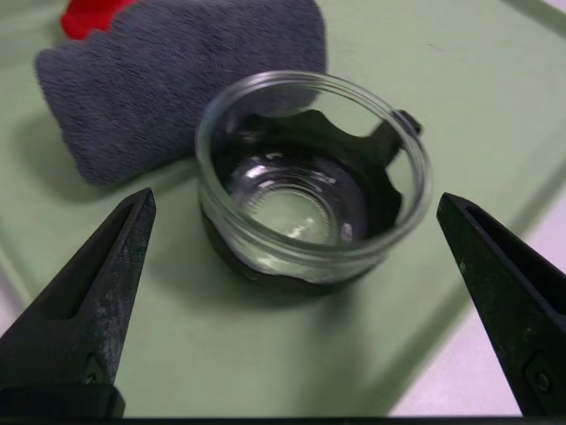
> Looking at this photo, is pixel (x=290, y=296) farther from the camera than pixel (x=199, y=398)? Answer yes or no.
yes
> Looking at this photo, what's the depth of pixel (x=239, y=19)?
Somewhere near 15.0 cm.
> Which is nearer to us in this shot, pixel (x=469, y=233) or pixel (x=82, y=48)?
The nearer one is pixel (x=469, y=233).
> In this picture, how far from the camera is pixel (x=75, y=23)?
It's roughly 18.0 cm from the lens.
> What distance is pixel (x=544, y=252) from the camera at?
I'd estimate 18.4 cm.
